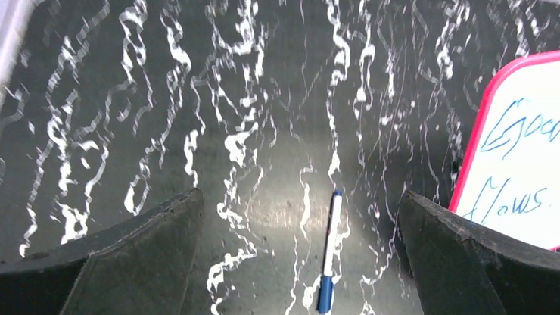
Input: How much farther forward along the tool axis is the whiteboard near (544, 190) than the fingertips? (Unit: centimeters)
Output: 10.5
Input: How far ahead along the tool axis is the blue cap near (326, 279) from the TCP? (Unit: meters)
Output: 0.050
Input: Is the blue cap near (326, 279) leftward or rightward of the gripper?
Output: right
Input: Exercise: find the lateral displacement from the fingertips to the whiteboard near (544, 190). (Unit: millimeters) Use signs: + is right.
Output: 248
